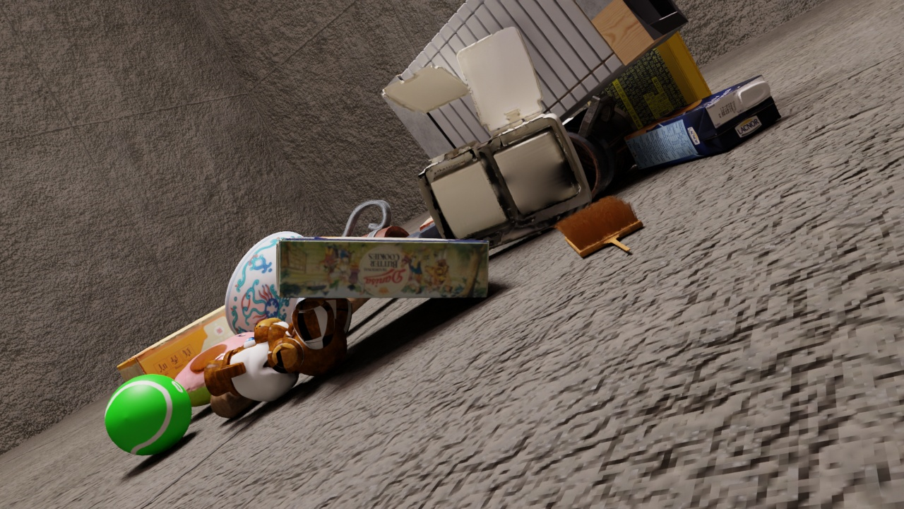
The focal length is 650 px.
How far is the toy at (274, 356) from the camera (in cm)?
48.8
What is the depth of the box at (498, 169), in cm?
60.3
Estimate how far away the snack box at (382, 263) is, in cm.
50.1
